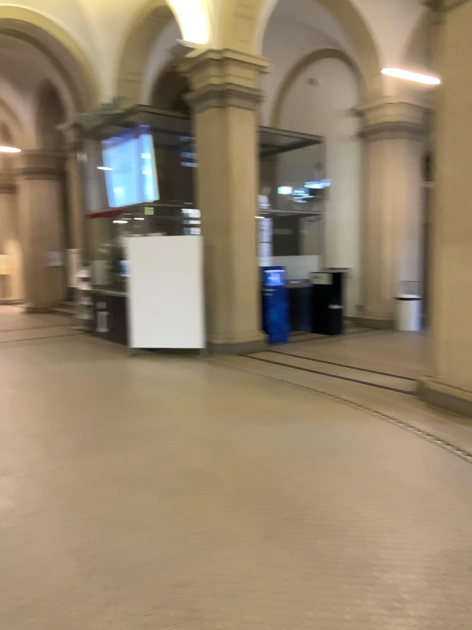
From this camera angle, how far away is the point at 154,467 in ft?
13.0

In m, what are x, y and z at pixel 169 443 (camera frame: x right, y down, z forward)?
(-0.55, 1.13, 4.43)

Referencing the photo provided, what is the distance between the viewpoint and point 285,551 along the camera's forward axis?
282 cm

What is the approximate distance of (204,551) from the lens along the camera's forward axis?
9.29ft

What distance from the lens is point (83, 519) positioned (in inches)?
126

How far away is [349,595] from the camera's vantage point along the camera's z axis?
2.45 m

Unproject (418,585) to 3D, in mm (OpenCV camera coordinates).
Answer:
(872, 1322, 2510)

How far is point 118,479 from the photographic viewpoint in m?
3.76

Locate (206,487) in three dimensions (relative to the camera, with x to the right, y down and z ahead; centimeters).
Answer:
(-20, 123, 361)

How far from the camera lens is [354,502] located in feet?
11.0

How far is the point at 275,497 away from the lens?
345 centimetres

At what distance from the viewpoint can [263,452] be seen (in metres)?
4.20

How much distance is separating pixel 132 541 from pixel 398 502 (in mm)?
1661

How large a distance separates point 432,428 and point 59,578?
333cm
